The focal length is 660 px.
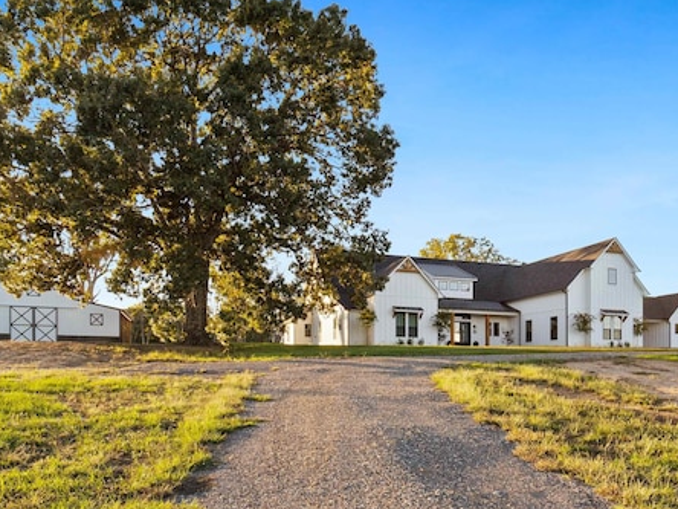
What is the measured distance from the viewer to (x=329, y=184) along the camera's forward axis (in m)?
24.9

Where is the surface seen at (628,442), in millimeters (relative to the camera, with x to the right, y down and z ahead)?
(3734, 2422, 8407)

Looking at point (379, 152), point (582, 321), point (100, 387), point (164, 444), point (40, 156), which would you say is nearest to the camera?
point (164, 444)

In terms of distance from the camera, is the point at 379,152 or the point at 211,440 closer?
the point at 211,440

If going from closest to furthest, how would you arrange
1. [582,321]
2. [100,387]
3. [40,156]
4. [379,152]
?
[100,387] → [40,156] → [379,152] → [582,321]

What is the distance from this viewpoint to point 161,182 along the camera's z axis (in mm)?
22527

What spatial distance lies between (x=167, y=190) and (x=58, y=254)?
193 inches

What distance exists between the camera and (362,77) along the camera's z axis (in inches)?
986

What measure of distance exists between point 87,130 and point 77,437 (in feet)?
46.7

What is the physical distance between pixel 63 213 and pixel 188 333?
290 inches

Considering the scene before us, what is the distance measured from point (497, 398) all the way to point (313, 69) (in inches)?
627

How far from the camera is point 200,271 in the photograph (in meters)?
22.0

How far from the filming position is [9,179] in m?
22.5

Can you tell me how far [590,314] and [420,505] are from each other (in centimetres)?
3658

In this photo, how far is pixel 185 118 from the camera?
69.7 ft

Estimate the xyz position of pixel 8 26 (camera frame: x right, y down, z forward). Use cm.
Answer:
(-1120, -774, 2279)

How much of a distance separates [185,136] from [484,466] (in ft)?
54.9

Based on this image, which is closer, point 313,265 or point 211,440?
point 211,440

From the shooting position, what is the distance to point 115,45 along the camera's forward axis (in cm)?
2382

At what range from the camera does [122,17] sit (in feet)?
75.3

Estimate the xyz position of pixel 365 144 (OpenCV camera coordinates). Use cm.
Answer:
(101, -412, 2454)

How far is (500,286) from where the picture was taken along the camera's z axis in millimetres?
45639

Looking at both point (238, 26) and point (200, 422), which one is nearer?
point (200, 422)
